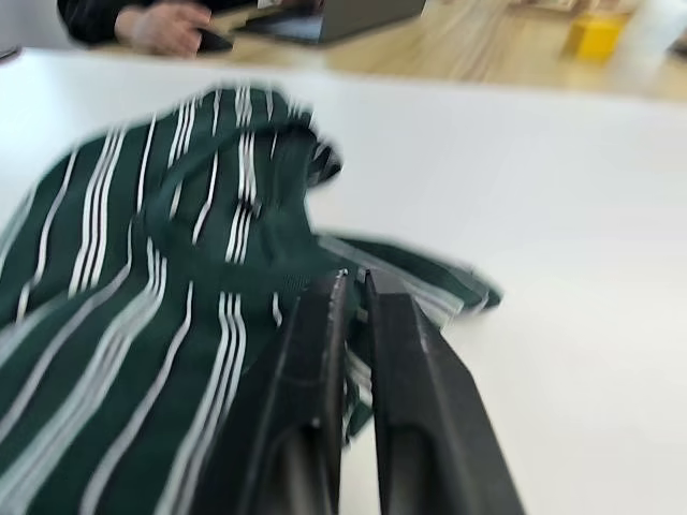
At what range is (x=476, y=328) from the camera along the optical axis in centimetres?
13.4

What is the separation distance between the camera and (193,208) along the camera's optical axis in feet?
0.612

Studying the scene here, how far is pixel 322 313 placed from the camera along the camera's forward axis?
7.0cm

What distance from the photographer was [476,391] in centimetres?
5.9

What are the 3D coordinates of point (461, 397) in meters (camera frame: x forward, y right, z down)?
(0.057, 0.021, 0.022)

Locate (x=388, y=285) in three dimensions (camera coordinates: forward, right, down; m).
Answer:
(0.079, 0.011, 0.003)

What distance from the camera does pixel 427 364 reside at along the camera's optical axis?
0.061m

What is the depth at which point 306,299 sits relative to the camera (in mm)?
75

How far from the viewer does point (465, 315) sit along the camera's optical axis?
141 mm

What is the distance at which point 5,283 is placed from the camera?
0.158m

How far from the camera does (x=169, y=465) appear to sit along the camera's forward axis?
4.75 inches

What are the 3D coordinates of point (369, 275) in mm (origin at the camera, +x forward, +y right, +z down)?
(86, 7, 0)
